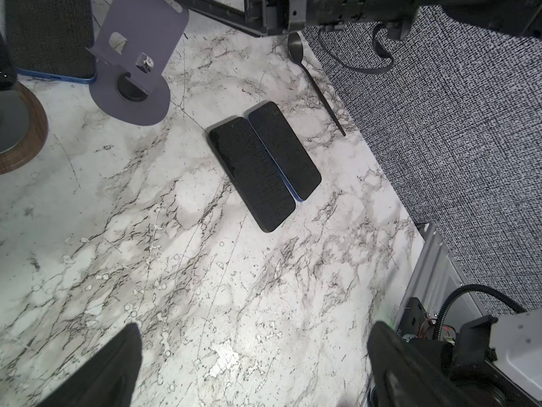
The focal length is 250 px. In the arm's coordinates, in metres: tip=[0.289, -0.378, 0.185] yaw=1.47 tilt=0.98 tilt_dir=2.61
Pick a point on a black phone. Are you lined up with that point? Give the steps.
Black phone: pixel (276, 134)
Going straight down, the gripper lands at: (152, 318)
Gap right in the image ≈ 0.145 m
Gap up in the image ≈ 0.233 m
Image right, in the arm's axes = (cos(yaw), sin(yaw)) = (cos(1.47), sin(1.47)) = (0.101, 0.995)
Image up, in the arm's axes = (-sin(yaw), cos(yaw)) = (-0.995, 0.101)
Move = gap right × image right + gap up × image up = 0.145 × (0.101, 0.995) + 0.233 × (-0.995, 0.101) = (-0.217, 0.168) m
New position = tip + move = (0.289, -0.378) + (-0.217, 0.168) = (0.072, -0.210) m
Length of the move = √((-0.217)² + 0.168²) = 0.274 m
Lined up (within 0.02 m)? 0.274 ≥ 0.02, so no
